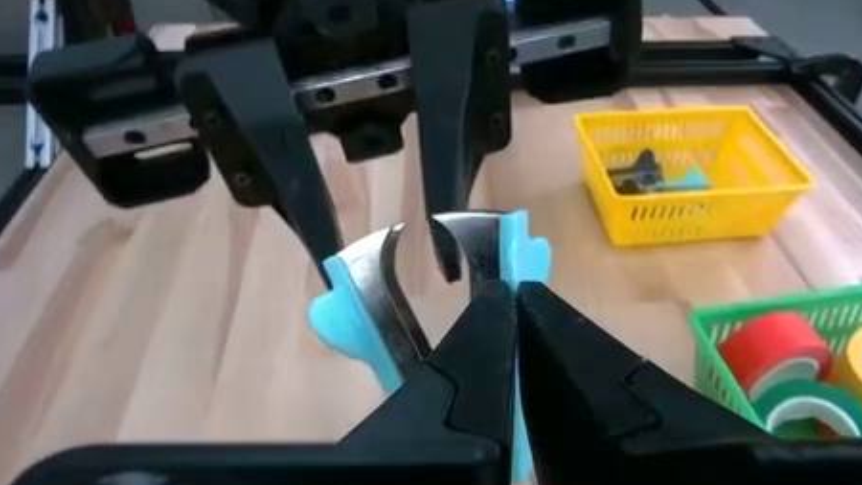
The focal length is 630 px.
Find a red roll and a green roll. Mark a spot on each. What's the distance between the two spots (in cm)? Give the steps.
Red roll: at (774, 353), depth ≈ 32.1 cm
Green roll: at (801, 401), depth ≈ 31.7 cm
Difference across the image ≈ 2.7 cm
Depth difference = 32.1 - 31.7 = 0.4 cm
Total distance = sqrt(difference across the image^2 + depth difference^2) = sqrt(2.7^2 + 0.4^2) = 2.7 cm
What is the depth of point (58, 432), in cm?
33.7
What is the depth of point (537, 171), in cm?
53.9
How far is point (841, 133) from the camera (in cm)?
59.7
